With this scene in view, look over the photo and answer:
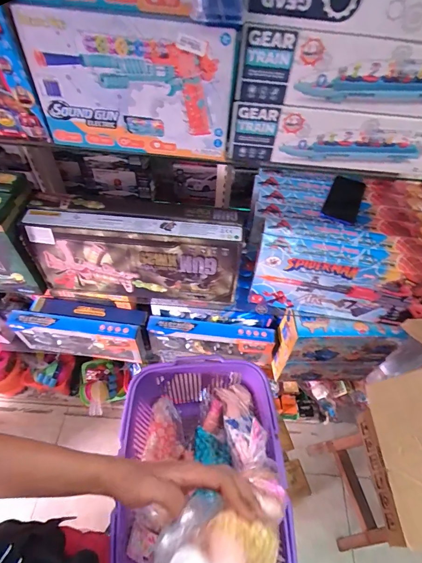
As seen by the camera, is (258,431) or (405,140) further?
(258,431)

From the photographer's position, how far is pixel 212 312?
3.002 ft

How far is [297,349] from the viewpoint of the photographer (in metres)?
0.839

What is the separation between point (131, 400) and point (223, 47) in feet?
1.968

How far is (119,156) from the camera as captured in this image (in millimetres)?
839

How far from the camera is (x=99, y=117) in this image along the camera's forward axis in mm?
440

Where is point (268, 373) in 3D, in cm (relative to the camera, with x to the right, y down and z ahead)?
(23.4, 37.4, 134.7)

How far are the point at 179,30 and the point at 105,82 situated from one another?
11.3 centimetres

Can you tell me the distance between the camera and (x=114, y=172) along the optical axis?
0.915m

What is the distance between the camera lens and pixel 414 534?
49.8cm

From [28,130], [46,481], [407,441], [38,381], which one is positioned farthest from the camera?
[38,381]

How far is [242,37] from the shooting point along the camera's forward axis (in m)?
0.359

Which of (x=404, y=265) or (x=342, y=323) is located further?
(x=342, y=323)

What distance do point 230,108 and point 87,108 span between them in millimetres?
186

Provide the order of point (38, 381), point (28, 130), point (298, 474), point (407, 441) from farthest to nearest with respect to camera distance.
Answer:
point (38, 381) > point (298, 474) > point (407, 441) > point (28, 130)

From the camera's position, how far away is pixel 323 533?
1.233 meters

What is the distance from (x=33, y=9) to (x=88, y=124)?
0.126m

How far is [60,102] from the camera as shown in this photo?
0.424 metres

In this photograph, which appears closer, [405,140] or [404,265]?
[405,140]

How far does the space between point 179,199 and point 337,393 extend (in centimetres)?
96.2

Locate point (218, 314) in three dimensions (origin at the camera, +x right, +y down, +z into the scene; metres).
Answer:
(0.023, 0.091, 0.918)

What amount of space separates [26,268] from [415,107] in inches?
29.37

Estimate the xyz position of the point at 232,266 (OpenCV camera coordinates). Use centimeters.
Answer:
(4.4, -3.0, 67.8)
